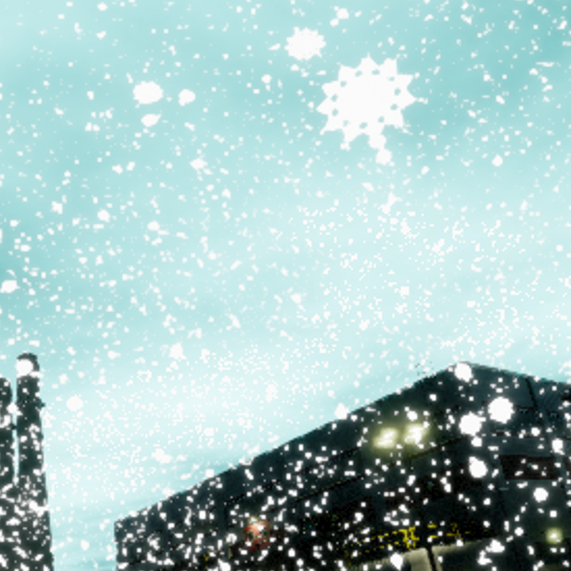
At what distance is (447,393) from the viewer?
127 feet

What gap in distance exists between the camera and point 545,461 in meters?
39.9

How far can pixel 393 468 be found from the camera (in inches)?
1588

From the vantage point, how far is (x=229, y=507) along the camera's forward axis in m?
51.4

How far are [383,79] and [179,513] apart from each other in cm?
5890

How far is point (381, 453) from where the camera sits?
41459mm

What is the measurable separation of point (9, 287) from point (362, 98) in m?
8.63

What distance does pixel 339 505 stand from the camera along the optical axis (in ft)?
141

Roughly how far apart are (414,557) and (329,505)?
51.1 feet

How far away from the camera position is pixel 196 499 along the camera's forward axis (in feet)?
179

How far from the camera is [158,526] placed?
57725mm

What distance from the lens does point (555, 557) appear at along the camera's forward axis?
36.3 metres

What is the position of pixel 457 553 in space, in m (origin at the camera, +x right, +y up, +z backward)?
(8.25, -12.89, -30.03)

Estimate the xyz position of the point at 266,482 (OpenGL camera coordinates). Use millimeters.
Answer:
(-1245, -15089, -48599)

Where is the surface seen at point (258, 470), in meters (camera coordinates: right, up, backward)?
(-1.89, -14.40, -49.55)
